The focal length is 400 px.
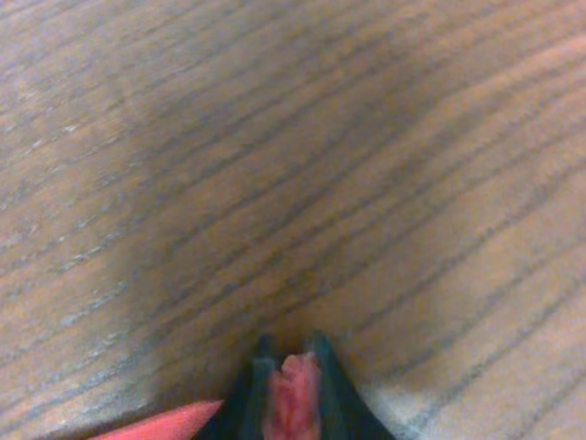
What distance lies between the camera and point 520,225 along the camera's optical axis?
0.337 feet

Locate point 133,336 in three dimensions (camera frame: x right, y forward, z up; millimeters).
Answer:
(-41, 100, -30)

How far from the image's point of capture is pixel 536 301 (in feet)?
0.33

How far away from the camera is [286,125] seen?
0.10 m

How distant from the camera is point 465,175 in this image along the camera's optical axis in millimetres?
103

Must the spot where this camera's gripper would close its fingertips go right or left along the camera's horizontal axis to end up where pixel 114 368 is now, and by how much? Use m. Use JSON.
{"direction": "left", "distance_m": 0.044}

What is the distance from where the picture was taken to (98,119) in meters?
0.10

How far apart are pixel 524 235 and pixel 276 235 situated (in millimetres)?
64

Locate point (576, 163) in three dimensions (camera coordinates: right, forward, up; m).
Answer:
(0.074, 0.103, 0.015)

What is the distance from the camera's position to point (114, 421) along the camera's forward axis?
0.10 metres

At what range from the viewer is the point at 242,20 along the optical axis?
0.10 m

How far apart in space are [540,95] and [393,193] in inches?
1.85

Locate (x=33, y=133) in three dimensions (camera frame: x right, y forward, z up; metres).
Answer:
(-0.068, 0.102, 0.022)

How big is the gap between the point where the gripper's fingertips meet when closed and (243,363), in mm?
13

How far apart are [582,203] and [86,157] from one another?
130mm

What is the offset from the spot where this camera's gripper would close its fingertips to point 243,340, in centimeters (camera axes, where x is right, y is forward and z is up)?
(-1.2, 0.6, 0.4)

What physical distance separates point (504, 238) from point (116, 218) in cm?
10.0

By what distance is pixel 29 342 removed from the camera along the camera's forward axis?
0.10 meters

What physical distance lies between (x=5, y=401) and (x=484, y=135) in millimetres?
141

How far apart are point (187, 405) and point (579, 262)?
0.351 feet

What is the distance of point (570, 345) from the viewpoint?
0.333 ft
